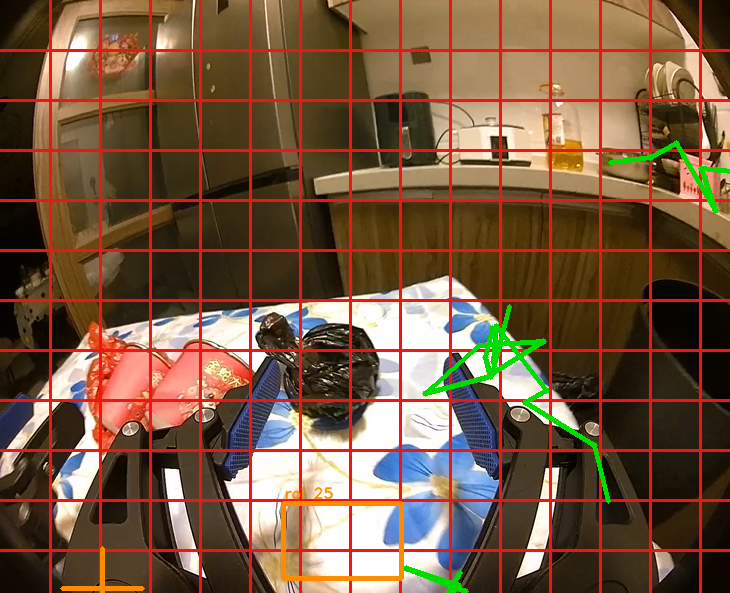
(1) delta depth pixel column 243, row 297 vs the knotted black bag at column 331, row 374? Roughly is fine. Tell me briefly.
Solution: Estimated 0.78 metres.
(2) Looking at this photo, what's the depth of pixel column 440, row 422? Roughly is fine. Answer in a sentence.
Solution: I'd say 0.19 metres.
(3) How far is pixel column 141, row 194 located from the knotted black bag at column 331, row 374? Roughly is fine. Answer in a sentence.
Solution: The distance is about 1.32 metres.
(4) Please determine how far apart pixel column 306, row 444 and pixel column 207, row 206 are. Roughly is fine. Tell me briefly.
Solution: Roughly 0.94 metres.
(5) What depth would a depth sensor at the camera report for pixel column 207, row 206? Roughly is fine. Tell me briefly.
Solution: Maybe 0.85 metres.
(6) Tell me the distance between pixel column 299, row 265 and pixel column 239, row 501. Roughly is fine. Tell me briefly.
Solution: 0.71 metres or so.
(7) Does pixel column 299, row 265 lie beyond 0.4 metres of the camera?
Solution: Yes.
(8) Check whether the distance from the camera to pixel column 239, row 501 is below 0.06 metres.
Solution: No.
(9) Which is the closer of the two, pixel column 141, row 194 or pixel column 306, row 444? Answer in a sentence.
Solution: I'd say pixel column 306, row 444.
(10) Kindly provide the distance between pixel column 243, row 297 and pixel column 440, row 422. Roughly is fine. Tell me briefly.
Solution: roughly 0.94 metres
